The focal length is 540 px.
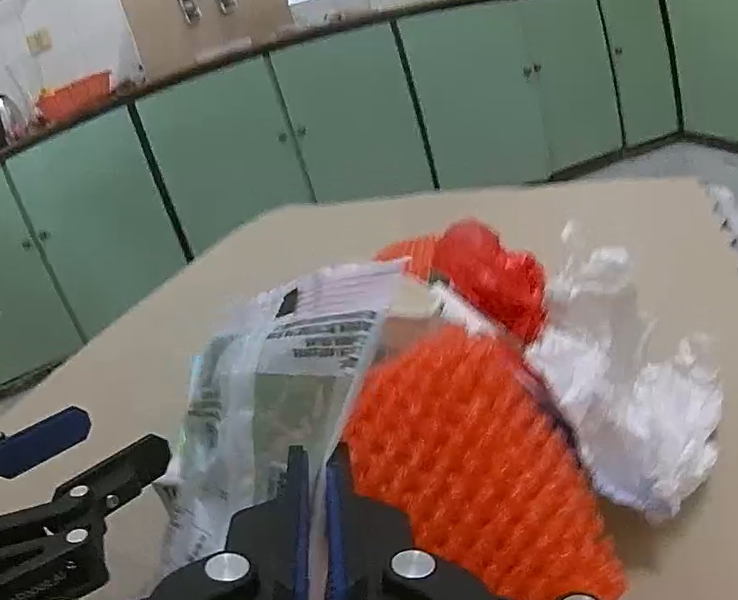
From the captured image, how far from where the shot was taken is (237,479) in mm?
137

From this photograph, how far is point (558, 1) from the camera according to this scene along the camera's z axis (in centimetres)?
177.4

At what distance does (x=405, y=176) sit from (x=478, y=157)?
290mm

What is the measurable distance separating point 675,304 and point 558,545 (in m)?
0.21

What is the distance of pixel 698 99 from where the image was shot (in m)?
2.03

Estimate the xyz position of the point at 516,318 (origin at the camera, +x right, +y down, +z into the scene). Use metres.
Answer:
(0.080, 0.010, 0.285)

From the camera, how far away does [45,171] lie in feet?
4.57

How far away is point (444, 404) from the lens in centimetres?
16.0

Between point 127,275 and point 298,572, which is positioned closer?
point 298,572

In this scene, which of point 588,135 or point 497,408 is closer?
point 497,408

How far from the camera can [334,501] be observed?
0.344 feet

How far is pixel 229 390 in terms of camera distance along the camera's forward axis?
0.482 ft

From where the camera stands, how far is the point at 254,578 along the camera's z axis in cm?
7.5

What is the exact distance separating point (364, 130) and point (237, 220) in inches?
20.03

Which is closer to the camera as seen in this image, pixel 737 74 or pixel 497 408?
pixel 497 408

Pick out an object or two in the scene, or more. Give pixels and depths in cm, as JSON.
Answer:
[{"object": "crumpled red plastic bag", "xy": [492, 264], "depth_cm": 30.4}]

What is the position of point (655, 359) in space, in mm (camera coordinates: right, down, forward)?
(152, 30, 256)

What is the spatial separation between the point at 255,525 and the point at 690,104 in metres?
2.69
